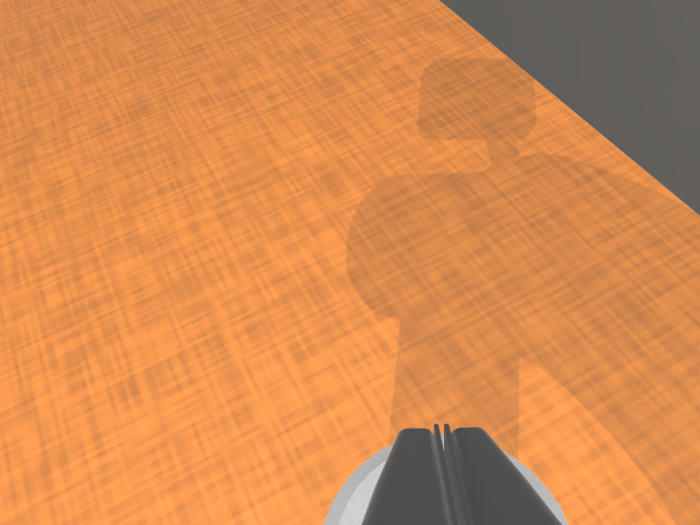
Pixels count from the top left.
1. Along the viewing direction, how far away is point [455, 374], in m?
0.297 m.
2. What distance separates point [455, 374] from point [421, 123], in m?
0.174 m.
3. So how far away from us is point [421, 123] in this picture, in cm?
40.2 cm.
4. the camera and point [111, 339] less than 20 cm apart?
No.
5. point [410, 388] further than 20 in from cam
No.
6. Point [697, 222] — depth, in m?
0.333 m.
